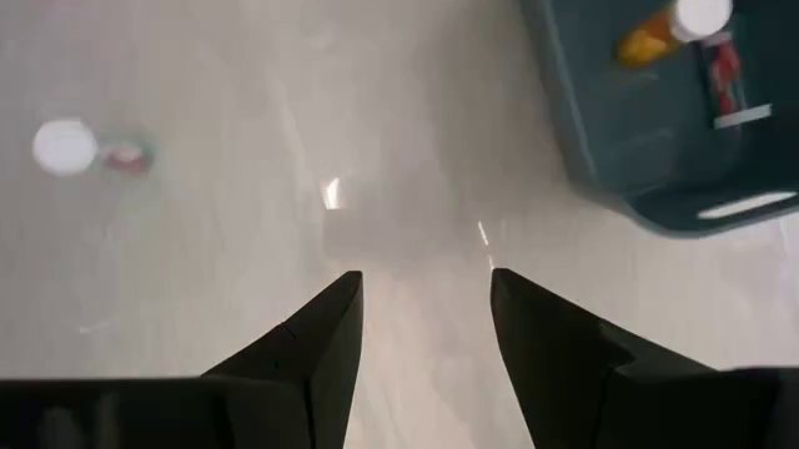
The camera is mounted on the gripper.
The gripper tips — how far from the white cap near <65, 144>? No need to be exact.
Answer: 21 centimeters, roughly.
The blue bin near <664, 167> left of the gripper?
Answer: No
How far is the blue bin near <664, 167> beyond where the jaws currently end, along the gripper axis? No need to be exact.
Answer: 16 centimeters or so.
